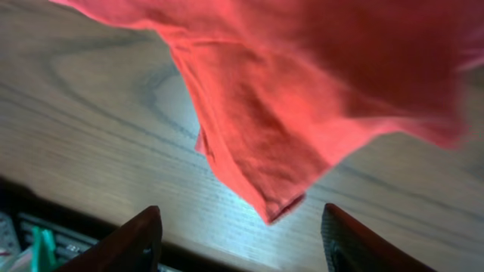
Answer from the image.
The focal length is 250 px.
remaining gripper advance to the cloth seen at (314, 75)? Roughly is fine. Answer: around 0.08 meters
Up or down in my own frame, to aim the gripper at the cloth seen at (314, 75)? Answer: up
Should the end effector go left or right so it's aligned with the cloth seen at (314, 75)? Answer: right
